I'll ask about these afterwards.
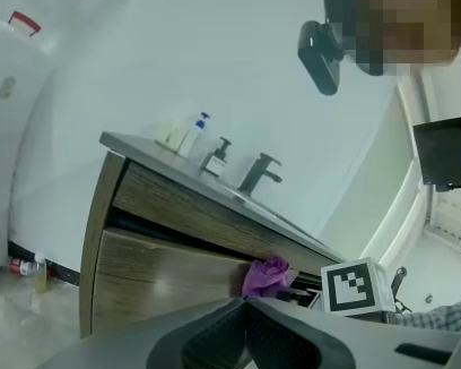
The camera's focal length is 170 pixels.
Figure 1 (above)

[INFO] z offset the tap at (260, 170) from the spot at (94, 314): 52.3 cm
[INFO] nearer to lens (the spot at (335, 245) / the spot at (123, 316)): The spot at (123, 316)
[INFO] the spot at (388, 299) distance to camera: 12.7 cm
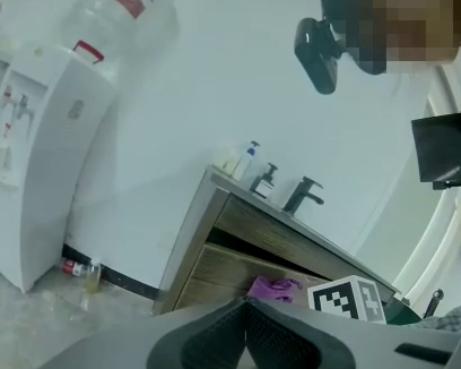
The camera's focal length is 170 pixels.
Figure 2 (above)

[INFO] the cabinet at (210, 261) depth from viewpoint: 23.9 cm
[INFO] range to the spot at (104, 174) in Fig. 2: 64.2 cm
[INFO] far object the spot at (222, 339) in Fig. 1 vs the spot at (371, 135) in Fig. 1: The spot at (371, 135) in Fig. 1
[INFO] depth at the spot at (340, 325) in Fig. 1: 5.6 cm
